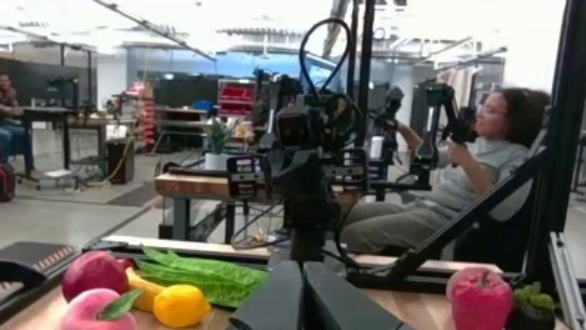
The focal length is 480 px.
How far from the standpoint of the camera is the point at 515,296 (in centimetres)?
61.2

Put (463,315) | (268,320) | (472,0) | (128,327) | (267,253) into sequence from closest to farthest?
(268,320)
(128,327)
(463,315)
(267,253)
(472,0)

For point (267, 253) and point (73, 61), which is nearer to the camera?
point (267, 253)

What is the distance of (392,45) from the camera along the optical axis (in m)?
5.212

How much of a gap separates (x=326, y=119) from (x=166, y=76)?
5.221m

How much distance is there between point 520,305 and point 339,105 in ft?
1.120

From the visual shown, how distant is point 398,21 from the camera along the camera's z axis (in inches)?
203.44

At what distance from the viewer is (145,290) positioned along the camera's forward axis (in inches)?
24.38

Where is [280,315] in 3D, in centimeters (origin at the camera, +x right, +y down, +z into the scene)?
(-0.2, 2.4, 7.5)

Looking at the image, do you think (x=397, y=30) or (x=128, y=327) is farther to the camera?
(x=397, y=30)

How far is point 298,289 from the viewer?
87mm

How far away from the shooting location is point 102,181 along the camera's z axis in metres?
5.533

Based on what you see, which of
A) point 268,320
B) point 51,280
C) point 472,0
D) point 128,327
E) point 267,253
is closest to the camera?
point 268,320

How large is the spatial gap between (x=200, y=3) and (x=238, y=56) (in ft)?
2.313

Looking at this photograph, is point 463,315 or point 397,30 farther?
point 397,30

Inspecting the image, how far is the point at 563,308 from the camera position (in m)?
0.669

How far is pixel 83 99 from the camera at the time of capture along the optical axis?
17.988 feet

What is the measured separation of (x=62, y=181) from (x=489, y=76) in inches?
186.80

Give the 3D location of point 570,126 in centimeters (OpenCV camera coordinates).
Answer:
(39.8, -5.4, 71.8)

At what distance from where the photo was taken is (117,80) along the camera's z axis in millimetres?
5655

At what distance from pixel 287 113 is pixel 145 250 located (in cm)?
34.5

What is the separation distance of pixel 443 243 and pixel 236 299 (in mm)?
342

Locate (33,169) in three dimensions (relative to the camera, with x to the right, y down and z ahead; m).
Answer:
(-2.888, 0.046, 5.153)
